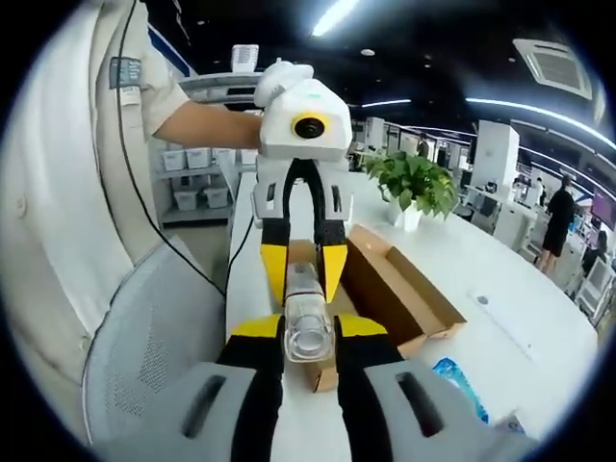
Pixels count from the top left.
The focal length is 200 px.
Straight-line distance, the box at pixel (385, 284) to the bottle at pixel (307, 322): 0.25 m.
In this image, the depth of the box at pixel (385, 284) is roughly 0.32 m.
In camera coordinates, the bottle at pixel (307, 322) has a depth of 0.10 m.
The real-world distance between the point at (334, 115) and the point at (264, 146) is approximately 0.07 m.
Comparing the point at (378, 148) with the point at (178, 224), the nearer to the camera is the point at (178, 224).
In camera coordinates, the point at (214, 222) has a depth of 2.52 m.
The image puts the point at (334, 115) at a depth of 0.13 m.
